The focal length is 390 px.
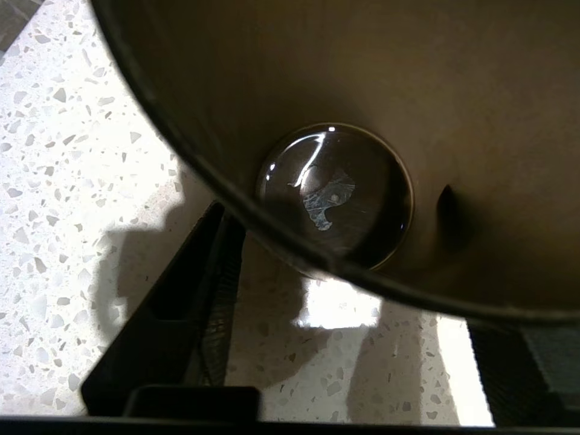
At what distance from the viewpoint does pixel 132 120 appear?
15.3cm

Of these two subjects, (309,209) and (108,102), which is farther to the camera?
(108,102)

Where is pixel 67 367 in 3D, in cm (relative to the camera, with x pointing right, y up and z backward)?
(-7.3, -5.0, -13.4)

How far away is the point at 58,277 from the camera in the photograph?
14.0 centimetres

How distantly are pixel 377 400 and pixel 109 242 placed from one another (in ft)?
0.357

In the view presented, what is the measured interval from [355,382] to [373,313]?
0.024 meters

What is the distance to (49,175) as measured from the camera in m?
0.147

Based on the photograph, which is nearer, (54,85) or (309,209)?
(309,209)

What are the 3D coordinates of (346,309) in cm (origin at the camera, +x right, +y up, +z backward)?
(2.0, -3.3, -14.1)

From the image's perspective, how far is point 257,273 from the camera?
0.142 metres

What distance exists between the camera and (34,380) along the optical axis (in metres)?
0.132

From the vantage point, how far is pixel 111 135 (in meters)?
0.151

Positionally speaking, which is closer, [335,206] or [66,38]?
[335,206]

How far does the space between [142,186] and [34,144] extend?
0.138ft

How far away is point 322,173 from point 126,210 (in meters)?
0.072

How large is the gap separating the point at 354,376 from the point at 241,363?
0.130ft

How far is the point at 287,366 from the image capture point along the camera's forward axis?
136 millimetres

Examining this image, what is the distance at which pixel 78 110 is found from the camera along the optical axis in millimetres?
153

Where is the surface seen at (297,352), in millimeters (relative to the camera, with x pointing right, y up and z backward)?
(3, -47, -137)

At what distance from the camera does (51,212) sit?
0.473ft

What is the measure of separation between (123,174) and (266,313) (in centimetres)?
7.2
